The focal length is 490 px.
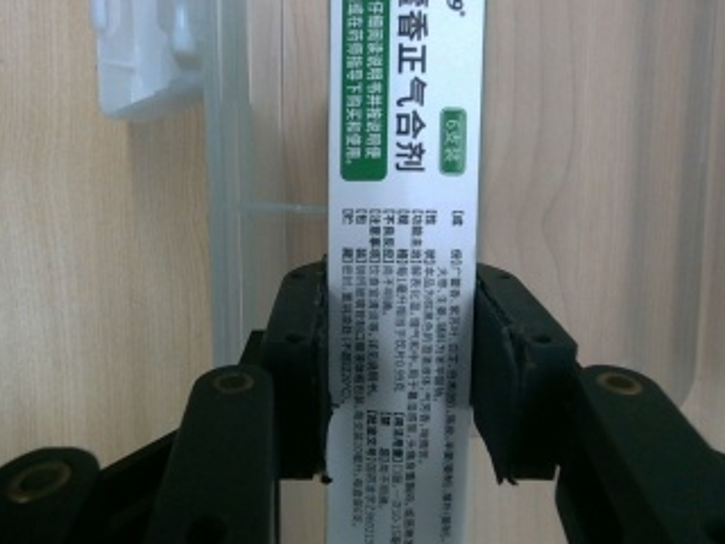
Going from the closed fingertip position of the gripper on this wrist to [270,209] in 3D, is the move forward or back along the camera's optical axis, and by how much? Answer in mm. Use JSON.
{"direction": "forward", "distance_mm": 82}

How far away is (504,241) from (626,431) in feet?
0.486

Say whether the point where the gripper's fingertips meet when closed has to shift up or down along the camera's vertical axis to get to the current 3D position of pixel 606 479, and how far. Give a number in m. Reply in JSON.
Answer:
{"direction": "down", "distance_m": 0.018}

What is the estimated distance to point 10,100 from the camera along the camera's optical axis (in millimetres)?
183

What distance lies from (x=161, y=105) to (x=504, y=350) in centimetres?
10.3

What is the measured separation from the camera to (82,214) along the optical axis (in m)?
0.189

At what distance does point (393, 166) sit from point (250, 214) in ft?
0.377

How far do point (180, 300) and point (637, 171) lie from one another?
0.195 m

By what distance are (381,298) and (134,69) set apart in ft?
0.292

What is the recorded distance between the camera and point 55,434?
196mm

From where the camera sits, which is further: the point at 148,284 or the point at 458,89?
the point at 148,284

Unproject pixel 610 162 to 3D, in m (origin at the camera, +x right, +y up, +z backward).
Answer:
(0.102, 0.045, -0.204)

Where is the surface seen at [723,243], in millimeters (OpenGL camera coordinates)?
(154, 12, -212)

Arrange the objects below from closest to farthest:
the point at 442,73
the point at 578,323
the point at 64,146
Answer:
1. the point at 442,73
2. the point at 64,146
3. the point at 578,323

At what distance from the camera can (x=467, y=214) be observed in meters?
0.091

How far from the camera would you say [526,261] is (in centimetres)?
20.5

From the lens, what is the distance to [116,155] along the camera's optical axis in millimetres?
188

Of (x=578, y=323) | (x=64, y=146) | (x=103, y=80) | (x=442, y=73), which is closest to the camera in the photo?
(x=442, y=73)

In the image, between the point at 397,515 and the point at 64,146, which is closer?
the point at 397,515

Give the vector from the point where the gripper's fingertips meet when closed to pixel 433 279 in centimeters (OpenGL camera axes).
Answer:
(0.7, 0.5, 2.0)

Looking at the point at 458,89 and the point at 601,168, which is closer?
the point at 458,89

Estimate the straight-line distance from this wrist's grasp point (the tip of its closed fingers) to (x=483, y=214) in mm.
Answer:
103

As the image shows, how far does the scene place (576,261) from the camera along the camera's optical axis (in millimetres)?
207

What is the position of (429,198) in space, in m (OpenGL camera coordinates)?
(0.012, 0.014, -0.091)

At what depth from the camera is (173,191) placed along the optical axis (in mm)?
191

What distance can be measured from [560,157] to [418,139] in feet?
0.442

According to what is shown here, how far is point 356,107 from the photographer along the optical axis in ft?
0.294
